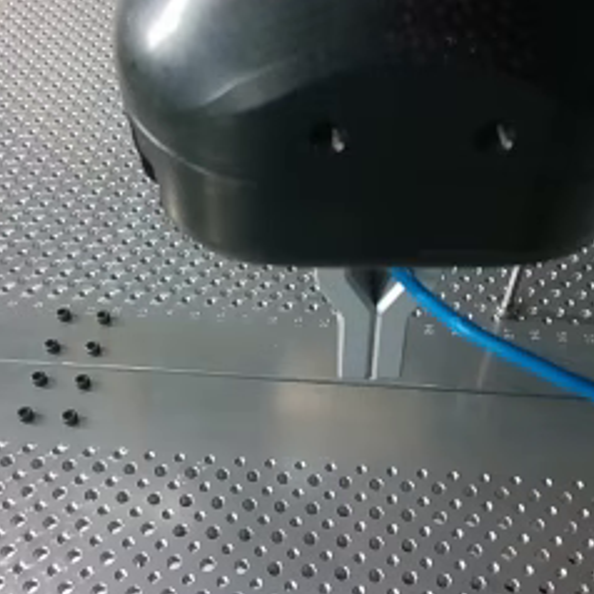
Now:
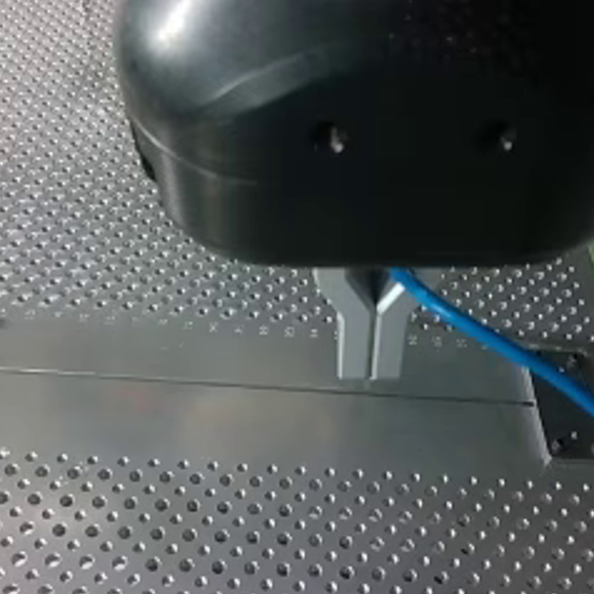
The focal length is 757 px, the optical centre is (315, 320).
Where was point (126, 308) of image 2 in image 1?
[235, 305]
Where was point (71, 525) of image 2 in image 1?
[191, 525]
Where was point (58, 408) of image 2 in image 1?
[173, 406]
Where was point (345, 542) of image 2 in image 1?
[473, 550]
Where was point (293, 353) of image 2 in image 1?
[407, 349]
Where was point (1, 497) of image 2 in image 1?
[121, 497]
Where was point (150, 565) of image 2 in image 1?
[273, 569]
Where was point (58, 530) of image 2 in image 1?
[178, 530]
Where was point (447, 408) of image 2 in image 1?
[577, 407]
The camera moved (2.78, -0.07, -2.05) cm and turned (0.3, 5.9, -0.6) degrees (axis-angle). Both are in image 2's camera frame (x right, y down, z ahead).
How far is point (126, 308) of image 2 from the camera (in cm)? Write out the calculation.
Match in image 1: (235, 305)
Lens distortion: small
Without the rotation = (235, 305) rotated by (-0.3, -5.9, 0.6) degrees = (155, 307)
Disparity in x = 155 − 126 = 29 px
Pixels from centre = 155 − 315 = -160 px
Depth = (focal length × move right − pixels from centre × move ahead) ÷ disparity = (757 × 2.78 − (-160) × (-2.05)) ÷ 29 = (2104.46 − 328) ÷ 29 = 1776.46 ÷ 29 = 61.3 cm
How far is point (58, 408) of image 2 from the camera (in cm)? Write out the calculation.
Match in image 1: (173, 406)
Lens distortion: small
Without the rotation = (173, 406) rotated by (-0.3, -5.9, 0.6) degrees = (89, 410)
Disparity in x = 89 − 58 = 31 px
Pixels from centre = 89 − 315 = -226 px
Depth = (focal length × move right − pixels from centre × move ahead) ÷ disparity = (757 × 2.78 − (-226) × (-2.05)) ÷ 31 = (2104.46 − 463.3) ÷ 31 = 1641.16 ÷ 31 = 52.9 cm
